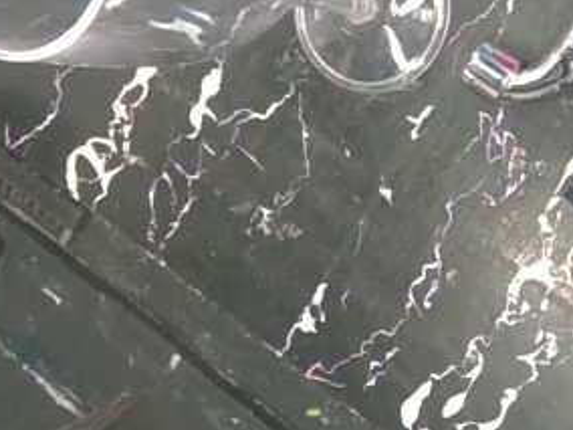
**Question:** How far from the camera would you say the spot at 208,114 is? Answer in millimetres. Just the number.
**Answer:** 420

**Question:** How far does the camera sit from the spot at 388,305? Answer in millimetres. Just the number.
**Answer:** 393

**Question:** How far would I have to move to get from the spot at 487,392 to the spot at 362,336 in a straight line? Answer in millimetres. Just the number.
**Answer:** 63

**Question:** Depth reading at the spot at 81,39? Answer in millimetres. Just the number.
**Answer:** 193

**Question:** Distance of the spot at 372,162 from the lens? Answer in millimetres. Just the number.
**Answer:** 388

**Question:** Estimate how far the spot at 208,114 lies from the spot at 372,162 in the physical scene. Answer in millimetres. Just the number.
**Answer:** 83

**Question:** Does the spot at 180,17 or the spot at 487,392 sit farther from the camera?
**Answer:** spot at 487,392

